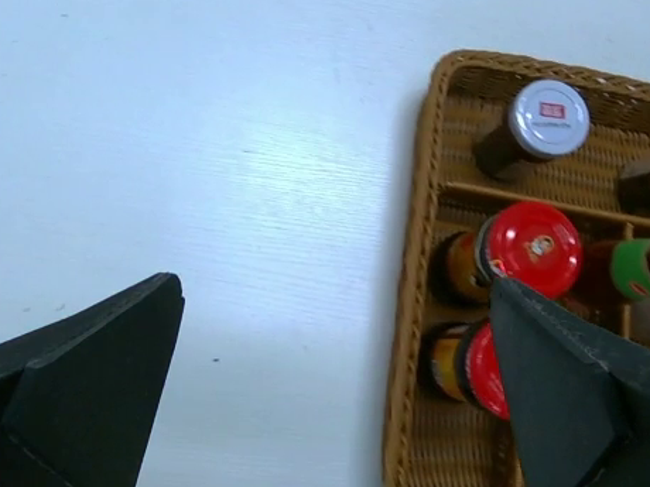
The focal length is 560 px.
What is the fingertip distance to the red-lidded jar at x=527, y=243 (centimeters)?
=> approximately 24.5 cm
